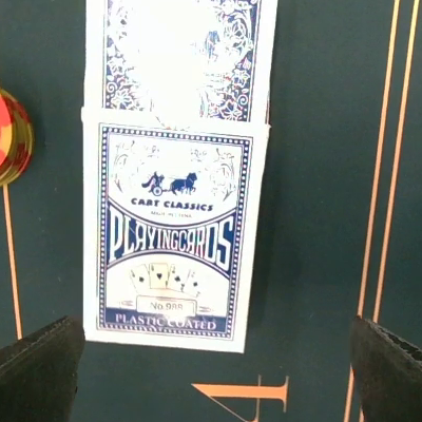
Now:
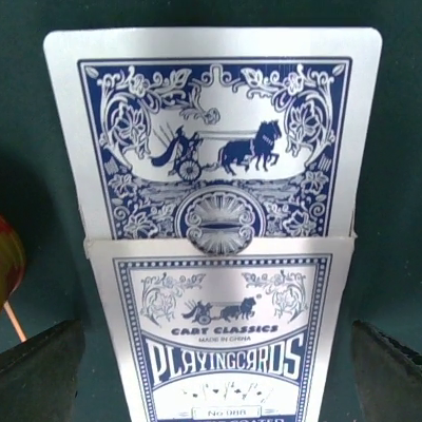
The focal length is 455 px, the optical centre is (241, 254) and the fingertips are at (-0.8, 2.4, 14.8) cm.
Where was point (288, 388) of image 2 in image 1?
[220, 281]
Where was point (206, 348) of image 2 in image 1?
[156, 223]
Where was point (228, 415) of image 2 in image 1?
[167, 309]
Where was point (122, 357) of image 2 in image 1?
[89, 224]
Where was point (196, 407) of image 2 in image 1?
[141, 295]
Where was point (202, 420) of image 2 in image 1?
[144, 313]
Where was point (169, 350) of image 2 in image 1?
[126, 221]
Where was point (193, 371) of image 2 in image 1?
[143, 249]
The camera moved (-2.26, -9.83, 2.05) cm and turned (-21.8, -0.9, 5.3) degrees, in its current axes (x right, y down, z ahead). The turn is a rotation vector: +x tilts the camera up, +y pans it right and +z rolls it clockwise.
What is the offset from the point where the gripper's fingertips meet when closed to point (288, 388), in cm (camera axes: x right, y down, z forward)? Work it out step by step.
Match in image 1: (220, 281)
Lens distortion: small
With the camera's turn undone = (220, 281) rotated by (21.8, 0.9, -5.3) degrees = (221, 105)
Shift in y = 105 - 388 = -283 px
Pixels from centre = 105 - 254 = -149 px
Depth = (focal length * move down - pixels from centre * move ahead) / shift = (455 * (-9.83) - (-149) * 2.05) / (-283) = (-4472.65 - (-305.45)) / (-283) = -4167.2 / (-283) = 14.7 cm
Right of the camera = (x - centre x) * depth / focal length = (288 - 241) * 14.7 / 455 = 1.5 cm
Down from the camera = (y - centre y) * depth / focal length = (388 - 254) * 14.7 / 455 = 4.3 cm
From the fingertips = (right, down, depth) - fingertips = (1.5, 4.3, 14.7) - (-0.8, 2.4, 14.8) = (2.3, 1.9, -0.1) cm
Between the fingers? maybe
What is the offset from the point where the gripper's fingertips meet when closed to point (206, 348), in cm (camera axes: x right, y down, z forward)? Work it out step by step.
Match in image 1: (156, 223)
Lens distortion: small
With the camera's turn undone = (156, 223) rotated by (21.8, 0.9, -5.3) degrees = (144, 45)
Shift in y = 45 - 348 = -303 px
Pixels from centre = 45 - 254 = -209 px
Depth = (focal length * move down - pixels from centre * move ahead) / shift = (455 * (-9.83) - (-209) * 2.05) / (-303) = (-4472.65 - (-428.45)) / (-303) = -4044.2 / (-303) = 13.3 cm
Right of the camera = (x - centre x) * depth / focal length = (206 - 241) * 13.3 / 455 = -1.0 cm
Down from the camera = (y - centre y) * depth / focal length = (348 - 254) * 13.3 / 455 = 2.7 cm
From the fingertips = (right, down, depth) - fingertips = (-1.0, 2.7, 13.3) - (-0.8, 2.4, 14.8) = (-0.2, 0.3, -1.5) cm
Between the fingers? yes
